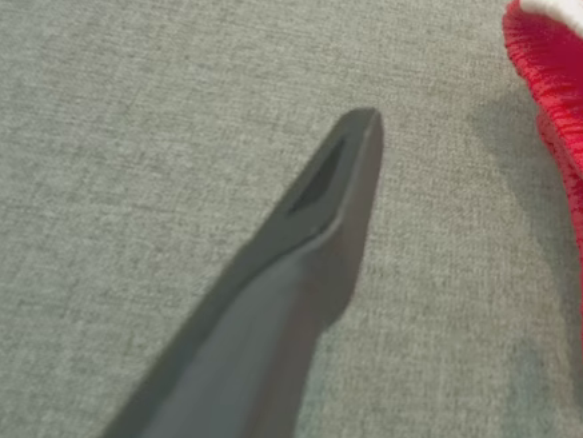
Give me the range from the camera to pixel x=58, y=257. ~0.157 m
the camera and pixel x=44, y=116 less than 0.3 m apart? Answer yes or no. Yes
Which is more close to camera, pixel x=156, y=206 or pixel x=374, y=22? Pixel x=156, y=206
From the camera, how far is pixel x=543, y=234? ~0.156 m
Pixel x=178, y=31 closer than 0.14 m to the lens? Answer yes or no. No
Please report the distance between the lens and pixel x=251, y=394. ~0.073 m
